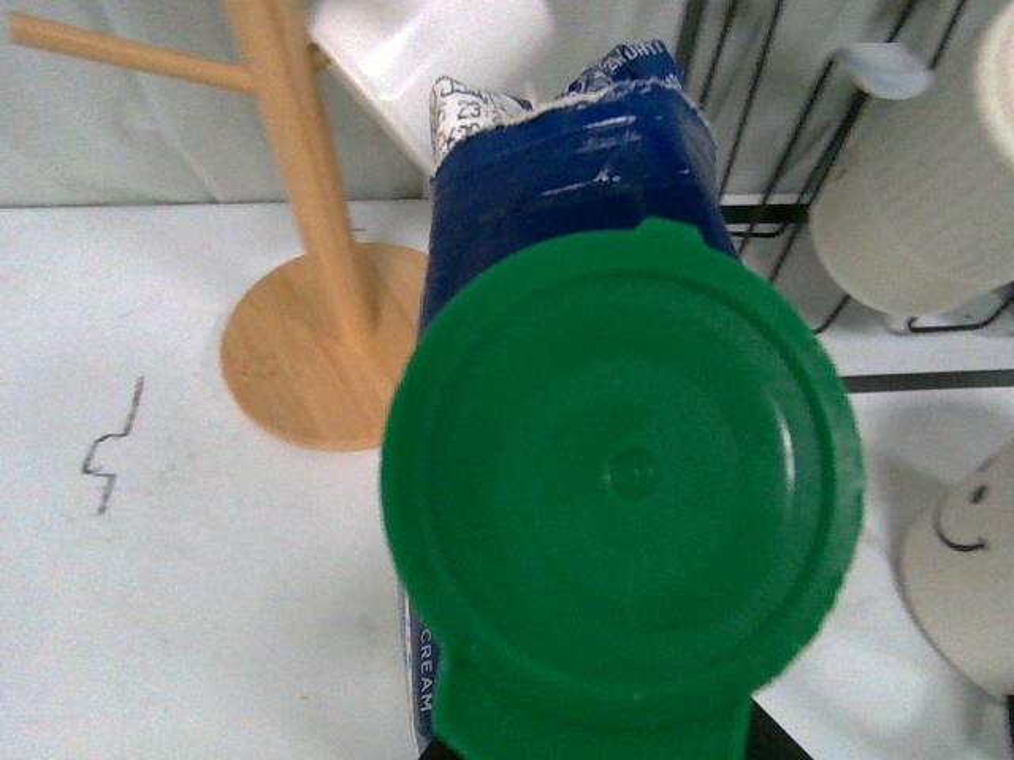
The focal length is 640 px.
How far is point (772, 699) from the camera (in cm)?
22.1
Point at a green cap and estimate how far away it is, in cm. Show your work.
Location: (621, 478)
Opposite edges: (382, 489), (861, 489)
Size in pixels = 861 - 382 = 479 px
Physical size ≈ 4.3 cm
Distance = focal length · physical size / size in pixels = 640 · 4.3 / 479 = 5.7 cm
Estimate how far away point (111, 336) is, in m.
0.319
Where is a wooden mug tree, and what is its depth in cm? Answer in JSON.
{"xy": [319, 341], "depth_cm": 29.8}
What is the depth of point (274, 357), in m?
0.292
